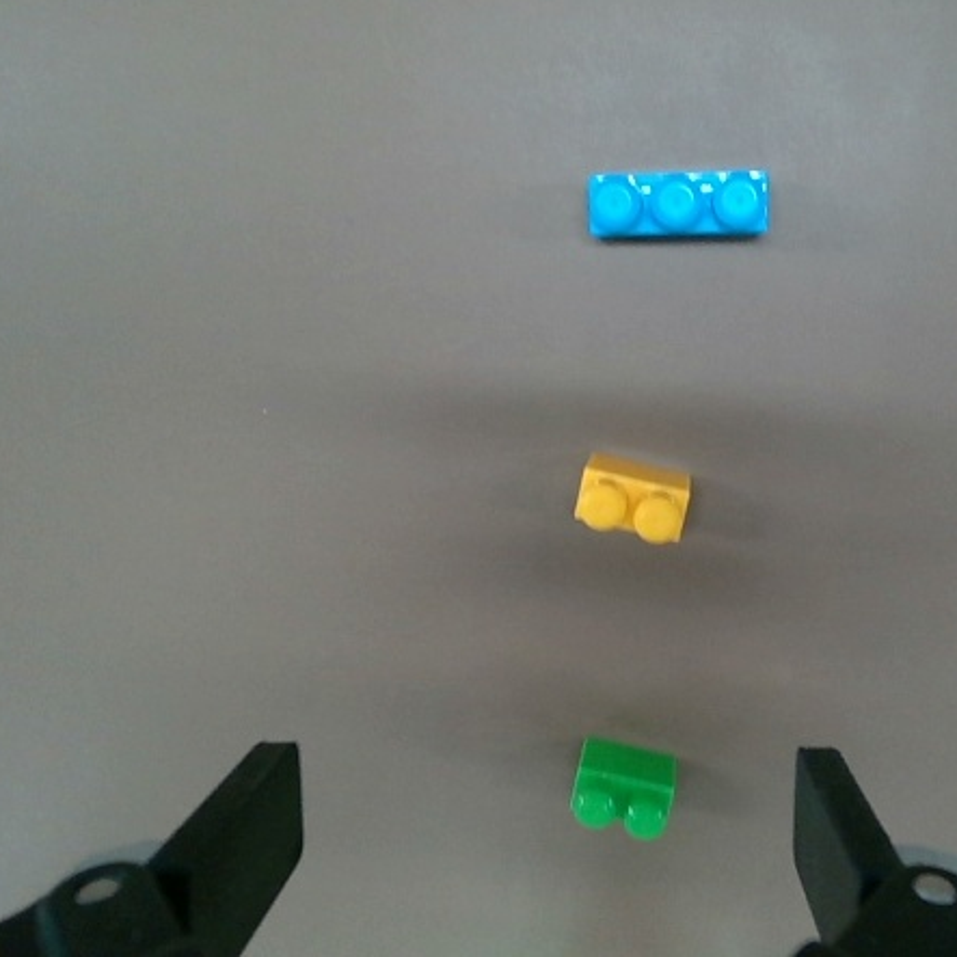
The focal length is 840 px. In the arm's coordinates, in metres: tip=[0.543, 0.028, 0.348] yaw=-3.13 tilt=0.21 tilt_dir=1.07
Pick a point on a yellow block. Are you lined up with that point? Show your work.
Yellow block: pixel (625, 493)
Where the gripper would land: (648, 395)
Offset right in the picture ≈ -0.012 m
Offset up in the picture ≈ -0.050 m
Picture right, in the arm's axes = (cos(yaw), sin(yaw)) = (cos(-3.13), sin(-3.13)) = (-1.000, -0.012)
Picture up, in the arm's axes = (-sin(yaw), cos(yaw)) = (0.012, -1.000)
Move = offset right × picture right + offset up × picture up = -0.012 × (-1.000, -0.012) + (-0.050) × (0.012, -1.000) = (0.011, 0.050) m
Goal = tip + move = (0.543, 0.028) + (0.011, 0.050) = (0.554, 0.078) m
Distance to move = √(0.011² + 0.050²) = 0.051 m
Lined up (within 0.02 m)? 0.051 ≥ 0.02, so no
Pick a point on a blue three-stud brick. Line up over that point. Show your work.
Blue three-stud brick: pixel (629, 201)
Where the gripper would land: (648, 395)
Offset right in the picture ≈ -0.007 m
Offset up in the picture ≈ 0.111 m
Picture right, in the arm's axes = (cos(yaw), sin(yaw)) = (cos(-3.13), sin(-3.13)) = (-1.000, -0.012)
Picture up, in the arm's axes = (-sin(yaw), cos(yaw)) = (0.012, -1.000)
Move = offset right × picture right + offset up × picture up = -0.007 × (-1.000, -0.012) + 0.111 × (0.012, -1.000) = (0.008, -0.111) m
Goal = tip + move = (0.543, 0.028) + (0.008, -0.111) = (0.551, -0.083) m
Distance to move = √(0.008² + (-0.111)²) = 0.111 m
Lined up before moving (within 0.02 m)? 0.111 ≥ 0.02, so no
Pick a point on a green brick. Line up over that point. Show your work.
Green brick: pixel (625, 783)
Where the gripper would land: (648, 395)
Offset right in the picture ≈ -0.013 m
Offset up in the picture ≈ -0.240 m
Picture right, in the arm's axes = (cos(yaw), sin(yaw)) = (cos(-3.13), sin(-3.13)) = (-1.000, -0.012)
Picture up, in the arm's axes = (-sin(yaw), cos(yaw)) = (0.012, -1.000)
Move = offset right × picture right + offset up × picture up = -0.013 × (-1.000, -0.012) + (-0.240) × (0.012, -1.000) = (0.010, 0.240) m
Goal = tip + move = (0.543, 0.028) + (0.010, 0.240) = (0.553, 0.268) m
Distance to move = √(0.010² + 0.240²) = 0.240 m
Lined up before moving (within 0.02 m)? 0.240 ≥ 0.02, so no
